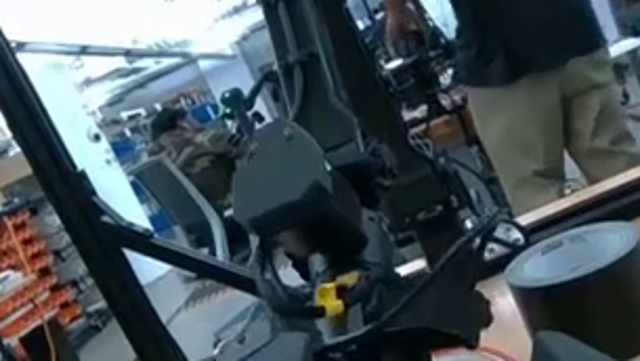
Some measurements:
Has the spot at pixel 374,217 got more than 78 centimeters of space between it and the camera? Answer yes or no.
no
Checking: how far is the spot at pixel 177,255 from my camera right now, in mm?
Its depth is about 780 millimeters.
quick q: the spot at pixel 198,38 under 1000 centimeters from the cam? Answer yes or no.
yes
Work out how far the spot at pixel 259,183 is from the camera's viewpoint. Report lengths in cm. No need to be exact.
It's 40 centimeters away.
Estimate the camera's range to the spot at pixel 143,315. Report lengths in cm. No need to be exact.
Close to 79 centimeters.
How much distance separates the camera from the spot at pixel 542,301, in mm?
471 millimeters from the camera.
